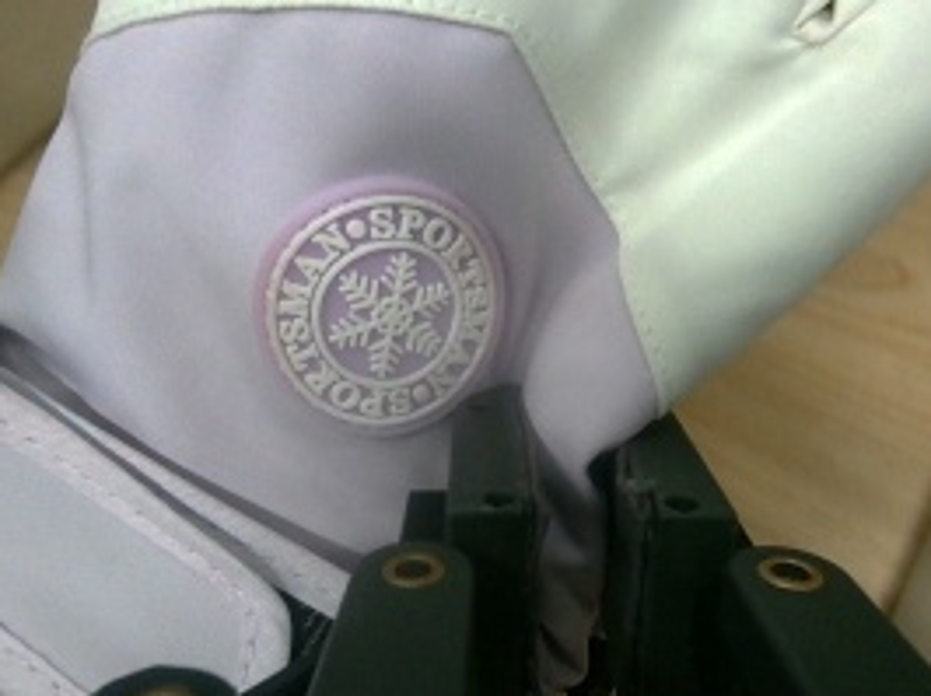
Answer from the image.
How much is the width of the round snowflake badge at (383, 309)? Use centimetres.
2.8
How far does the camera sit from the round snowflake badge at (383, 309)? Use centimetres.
8.9
